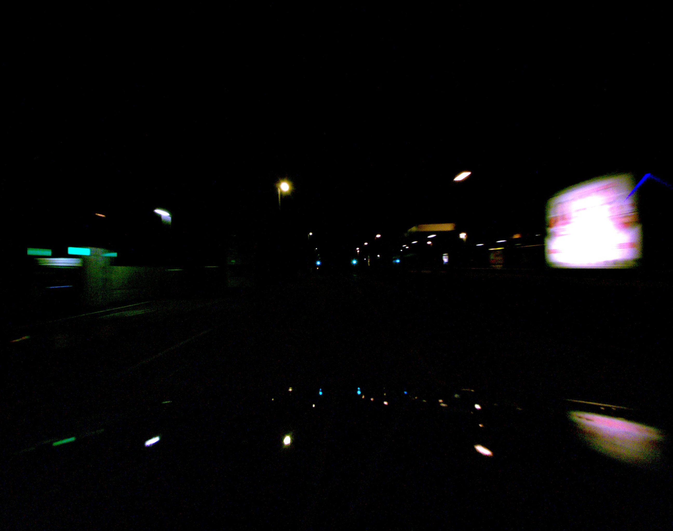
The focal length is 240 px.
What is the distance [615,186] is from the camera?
13.1 ft

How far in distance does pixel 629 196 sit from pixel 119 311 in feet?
46.5

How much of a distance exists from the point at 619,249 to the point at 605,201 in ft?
2.89

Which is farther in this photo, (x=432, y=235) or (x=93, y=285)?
(x=432, y=235)

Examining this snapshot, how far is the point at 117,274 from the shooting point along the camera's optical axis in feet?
34.6

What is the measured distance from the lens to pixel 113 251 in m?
22.6

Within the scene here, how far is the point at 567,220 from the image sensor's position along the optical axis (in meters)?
4.86

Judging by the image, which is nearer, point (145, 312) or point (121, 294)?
point (145, 312)

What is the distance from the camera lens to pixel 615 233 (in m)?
4.05

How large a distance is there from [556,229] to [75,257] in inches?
546

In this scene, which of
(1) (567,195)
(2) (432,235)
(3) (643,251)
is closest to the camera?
(3) (643,251)

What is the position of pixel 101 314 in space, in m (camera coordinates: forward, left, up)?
(8.33, 8.31, -1.62)

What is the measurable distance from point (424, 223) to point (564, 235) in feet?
30.1

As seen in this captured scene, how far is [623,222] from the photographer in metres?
3.89

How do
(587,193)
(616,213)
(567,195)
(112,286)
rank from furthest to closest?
(112,286) > (567,195) > (587,193) > (616,213)

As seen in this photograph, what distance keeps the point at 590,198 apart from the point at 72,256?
46.5 ft

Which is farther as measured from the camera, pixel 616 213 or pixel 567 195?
pixel 567 195

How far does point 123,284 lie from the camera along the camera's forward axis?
1072 centimetres

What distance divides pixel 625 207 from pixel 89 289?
46.9 ft

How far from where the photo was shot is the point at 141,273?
1134cm

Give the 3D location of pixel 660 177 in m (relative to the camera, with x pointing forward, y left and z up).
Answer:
(27.03, -36.86, 10.38)

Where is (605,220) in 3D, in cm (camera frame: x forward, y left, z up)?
(416, -471, 83)

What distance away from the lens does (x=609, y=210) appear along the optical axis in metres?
4.12
